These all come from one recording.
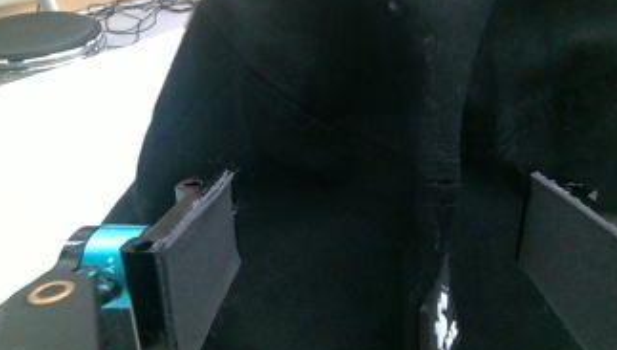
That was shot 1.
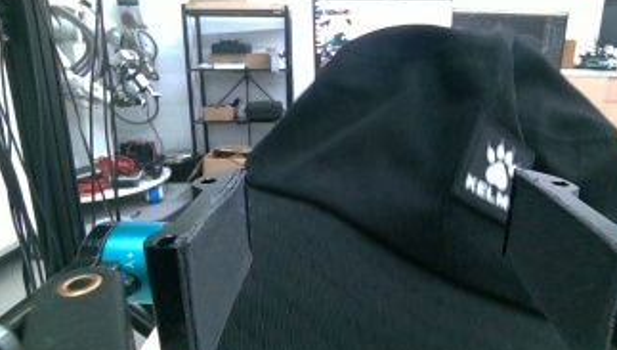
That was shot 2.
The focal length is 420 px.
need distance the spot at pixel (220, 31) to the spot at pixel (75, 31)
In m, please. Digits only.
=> 0.993
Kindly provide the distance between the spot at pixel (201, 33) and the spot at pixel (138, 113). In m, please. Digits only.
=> 0.793
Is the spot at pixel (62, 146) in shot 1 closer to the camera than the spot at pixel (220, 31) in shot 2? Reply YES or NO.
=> YES
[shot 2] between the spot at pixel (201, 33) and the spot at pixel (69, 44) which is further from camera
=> spot at pixel (201, 33)
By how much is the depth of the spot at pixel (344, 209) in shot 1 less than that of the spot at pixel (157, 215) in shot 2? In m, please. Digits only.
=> 2.497
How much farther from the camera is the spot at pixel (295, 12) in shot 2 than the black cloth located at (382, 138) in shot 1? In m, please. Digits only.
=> 2.939
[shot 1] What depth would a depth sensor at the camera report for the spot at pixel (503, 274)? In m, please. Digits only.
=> 0.119
